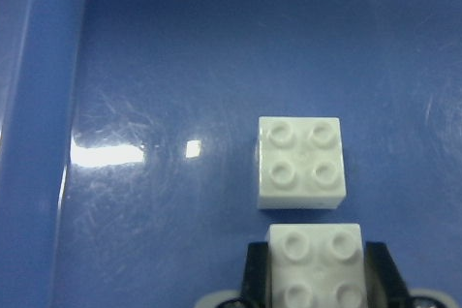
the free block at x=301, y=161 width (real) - 32 millimetres.
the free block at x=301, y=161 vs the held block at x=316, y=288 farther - The free block.
